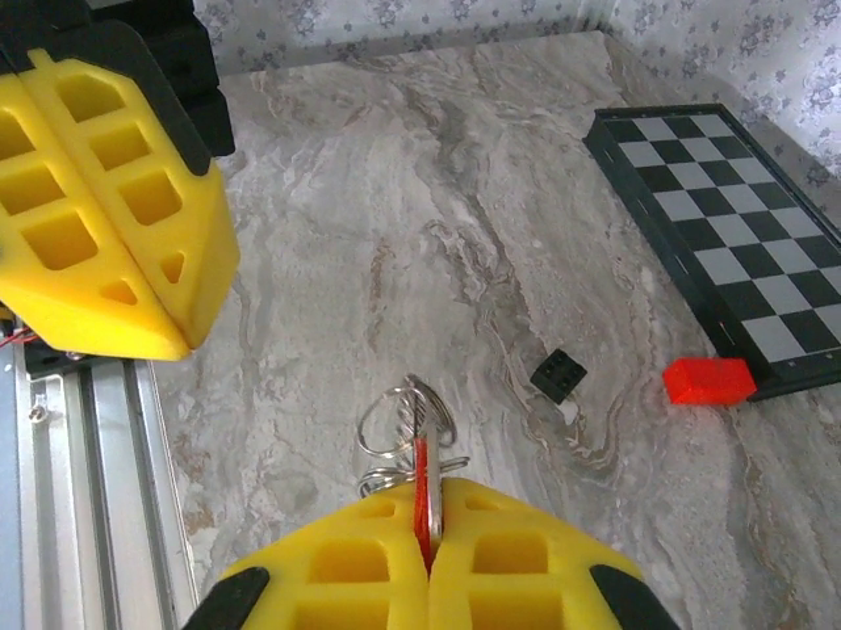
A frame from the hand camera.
If only the right half of the picture were kept, would the red block located at 708,381 be cropped out? no
Wiping the photo from its right edge toward its left edge, which gets reached sooner, the red block located at 708,381 or the tiny black cube located at 559,374? the red block
